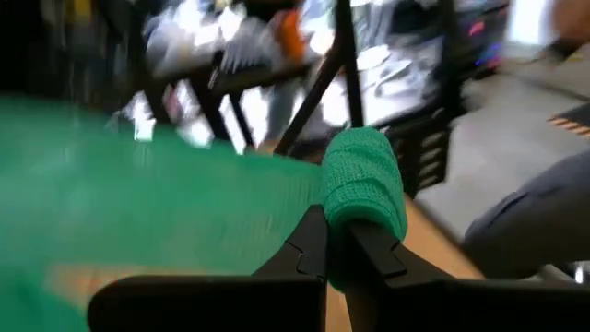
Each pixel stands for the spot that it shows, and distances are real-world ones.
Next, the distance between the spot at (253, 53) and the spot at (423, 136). They're about 0.57 meters apart.
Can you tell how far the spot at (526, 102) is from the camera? Somewhere near 1.96 meters.
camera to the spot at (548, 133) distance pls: 1.67 meters from the camera.
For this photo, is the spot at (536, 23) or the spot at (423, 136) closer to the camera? The spot at (423, 136) is closer.
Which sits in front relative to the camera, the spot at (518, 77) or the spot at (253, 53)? I'd say the spot at (253, 53).
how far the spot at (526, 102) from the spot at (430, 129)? It comes to 1.81 meters.
